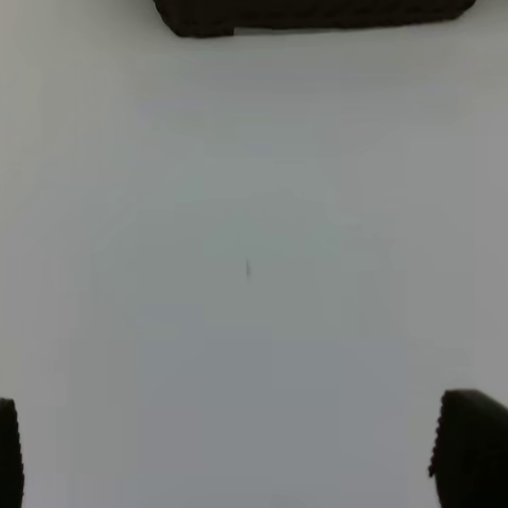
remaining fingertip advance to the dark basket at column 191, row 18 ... 369 mm
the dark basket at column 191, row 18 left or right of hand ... left
